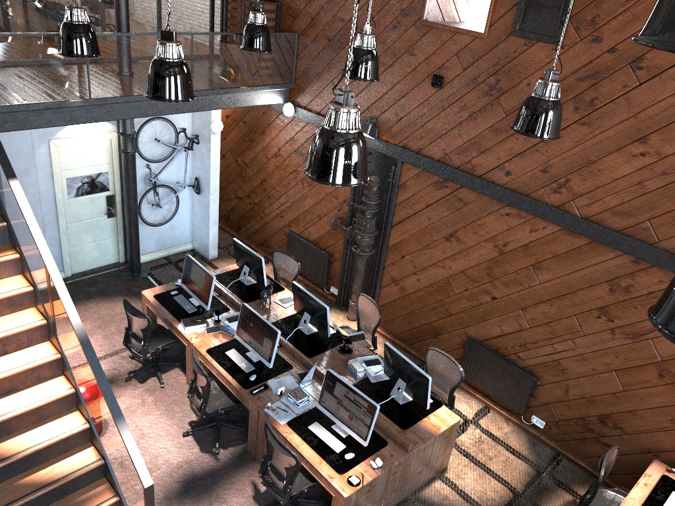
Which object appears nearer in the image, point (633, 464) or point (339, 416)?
point (339, 416)

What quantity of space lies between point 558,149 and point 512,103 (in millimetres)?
733

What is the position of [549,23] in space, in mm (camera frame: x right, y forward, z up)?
(2173, 5994, 2356)

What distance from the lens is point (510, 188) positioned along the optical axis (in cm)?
678

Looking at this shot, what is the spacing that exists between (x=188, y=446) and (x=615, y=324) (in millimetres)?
4877

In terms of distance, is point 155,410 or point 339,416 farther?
point 155,410

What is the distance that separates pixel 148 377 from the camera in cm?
748

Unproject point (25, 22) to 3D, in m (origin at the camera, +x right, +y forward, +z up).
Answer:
(-4.16, 7.79, 3.07)

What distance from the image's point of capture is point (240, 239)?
11.0 m

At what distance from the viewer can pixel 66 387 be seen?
529cm

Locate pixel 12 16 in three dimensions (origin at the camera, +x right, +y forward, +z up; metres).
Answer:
(-4.25, 7.64, 3.10)

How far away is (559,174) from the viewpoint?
631cm

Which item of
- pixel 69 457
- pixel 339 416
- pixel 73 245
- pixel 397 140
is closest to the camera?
pixel 69 457

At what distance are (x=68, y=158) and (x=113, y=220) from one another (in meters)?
1.30

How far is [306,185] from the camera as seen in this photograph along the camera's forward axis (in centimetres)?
937

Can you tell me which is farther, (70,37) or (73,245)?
(73,245)

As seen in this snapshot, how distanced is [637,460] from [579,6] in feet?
16.0

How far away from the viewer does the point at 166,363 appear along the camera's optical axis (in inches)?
300

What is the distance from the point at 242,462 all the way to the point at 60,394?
85.1 inches

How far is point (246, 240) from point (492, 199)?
5.36 metres

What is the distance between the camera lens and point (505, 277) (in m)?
7.13

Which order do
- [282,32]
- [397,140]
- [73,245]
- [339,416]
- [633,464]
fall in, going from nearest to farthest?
1. [339,416]
2. [633,464]
3. [397,140]
4. [282,32]
5. [73,245]

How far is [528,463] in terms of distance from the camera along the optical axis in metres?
6.95
